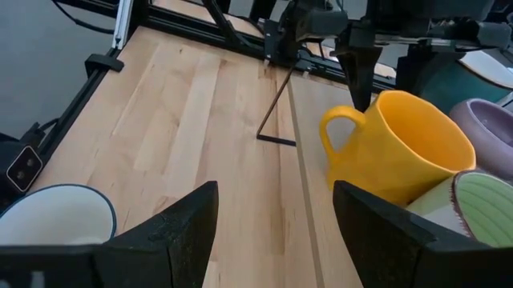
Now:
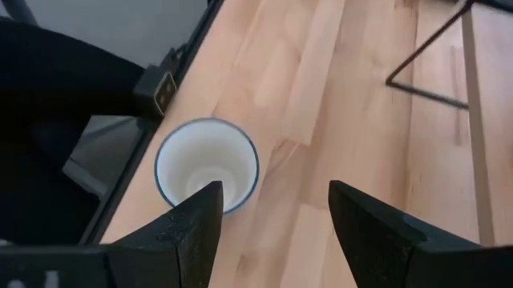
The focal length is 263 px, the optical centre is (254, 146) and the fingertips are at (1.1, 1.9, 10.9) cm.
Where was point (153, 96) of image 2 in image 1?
[5, 171]
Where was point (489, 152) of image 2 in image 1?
[308, 175]
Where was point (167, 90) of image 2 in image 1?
[28, 164]
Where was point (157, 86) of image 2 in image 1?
[13, 161]
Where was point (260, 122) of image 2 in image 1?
[140, 184]
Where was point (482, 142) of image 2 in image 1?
[304, 170]
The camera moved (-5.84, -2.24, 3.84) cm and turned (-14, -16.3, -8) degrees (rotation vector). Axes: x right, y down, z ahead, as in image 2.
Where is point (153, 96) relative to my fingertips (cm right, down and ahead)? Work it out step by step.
In image 1: (5, 171)
Lens distortion: small
Without the rotation = (5, 171) rotated by (14, 16.3, 8) degrees = (119, 83)
Shift in x = 119 - 153 = -34 px
Pixels from centre = 119 - 254 = -135 px
Depth = (focal length · move right - pixels from centre · move ahead) / shift = (263 · (-5.84) - (-135) · 3.84) / (-34) = (-1535.92 - (-518.4)) / (-34) = -1017.52 / (-34) = 29.9 cm
Right of the camera = (x - centre x) · depth / focal length = (153 - 254) · 29.9 / 263 = -11.5 cm
Down from the camera = (y - centre y) · depth / focal length = (96 - 146) · 29.9 / 263 = -5.7 cm
From the fingertips = (right, down, depth) - fingertips = (-11.5, -5.7, 29.9) - (1.1, 1.9, 10.9) = (-12.6, -7.6, 19.0) cm
Between the fingers? no
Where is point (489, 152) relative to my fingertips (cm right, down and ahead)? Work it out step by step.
In image 1: (308, 175)
Lens distortion: small
Without the rotation = (308, 175) rotated by (14, 16.3, 8) degrees = (393, 124)
Shift in x = 393 - 489 = -96 px
Pixels from centre = 393 - 254 = 139 px
Depth = (focal length · move right - pixels from centre · move ahead) / shift = (263 · (-5.84) - 139 · 3.84) / (-96) = (-1535.92 - 533.76) / (-96) = -2069.68 / (-96) = 21.6 cm
Right of the camera ≈ 19.6 cm
Down from the camera ≈ 0.5 cm
From the fingertips = (right, down, depth) - fingertips = (19.6, 0.5, 21.6) - (1.1, 1.9, 10.9) = (18.5, -1.4, 10.7) cm
Between the fingers? no
